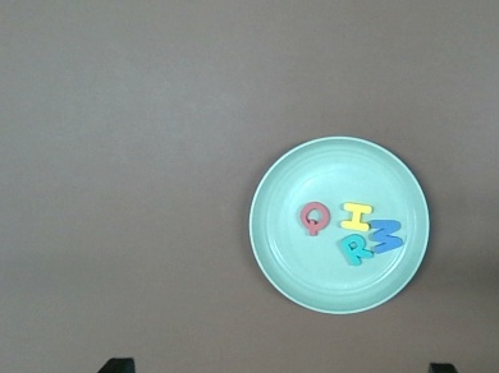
Q: Looking at the green plate, how wide is it (inches)?
A: Approximately 7.8 in.
